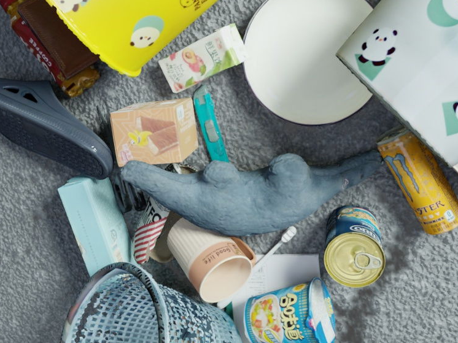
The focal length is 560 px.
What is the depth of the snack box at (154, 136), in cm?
79.7
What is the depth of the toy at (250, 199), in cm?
76.7
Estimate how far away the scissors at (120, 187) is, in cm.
84.1
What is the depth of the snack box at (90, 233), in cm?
85.8
